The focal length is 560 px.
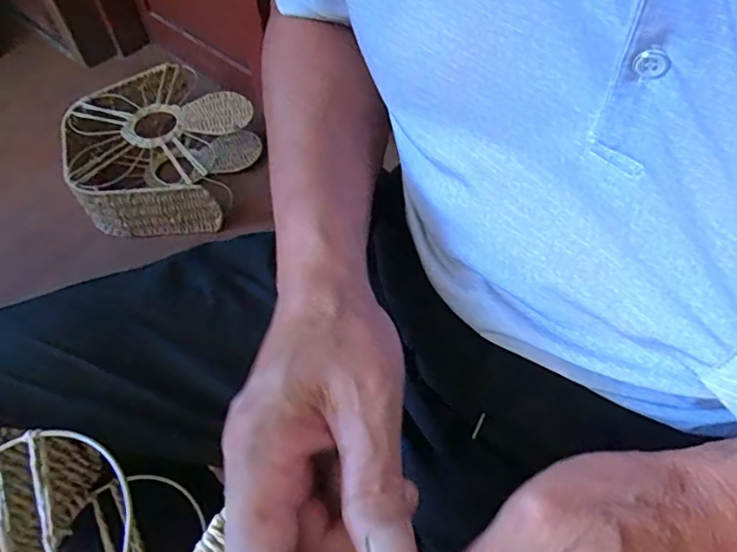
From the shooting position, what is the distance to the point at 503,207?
0.916ft

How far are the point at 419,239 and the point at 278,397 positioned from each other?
0.499ft

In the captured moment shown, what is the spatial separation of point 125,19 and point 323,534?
1467 millimetres

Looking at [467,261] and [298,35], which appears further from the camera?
[298,35]

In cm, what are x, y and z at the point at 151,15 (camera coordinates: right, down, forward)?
(-50.9, -61.3, 132.1)

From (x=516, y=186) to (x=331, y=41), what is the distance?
160 mm

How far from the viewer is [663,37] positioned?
0.598 ft

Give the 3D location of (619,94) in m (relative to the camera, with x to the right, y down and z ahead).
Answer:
(0.092, -0.067, 0.207)

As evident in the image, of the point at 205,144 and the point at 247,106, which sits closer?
the point at 247,106

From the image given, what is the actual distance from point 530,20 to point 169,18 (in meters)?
1.36

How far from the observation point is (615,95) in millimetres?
209

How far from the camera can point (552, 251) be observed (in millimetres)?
266

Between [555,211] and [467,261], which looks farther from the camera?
[467,261]

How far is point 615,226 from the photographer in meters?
0.24

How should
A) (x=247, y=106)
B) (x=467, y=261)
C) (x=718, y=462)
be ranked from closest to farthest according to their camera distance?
(x=718, y=462) → (x=467, y=261) → (x=247, y=106)

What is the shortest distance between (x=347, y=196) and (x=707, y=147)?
18.0 cm

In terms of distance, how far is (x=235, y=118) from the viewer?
1.05 metres

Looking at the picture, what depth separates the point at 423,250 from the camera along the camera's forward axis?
336mm

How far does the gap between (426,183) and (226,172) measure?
84.1 centimetres

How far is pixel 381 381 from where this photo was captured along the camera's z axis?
22.9 cm

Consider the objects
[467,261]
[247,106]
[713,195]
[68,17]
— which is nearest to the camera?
[713,195]

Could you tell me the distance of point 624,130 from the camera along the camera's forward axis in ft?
0.71

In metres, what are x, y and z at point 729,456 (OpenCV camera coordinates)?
(0.145, 0.072, 0.226)
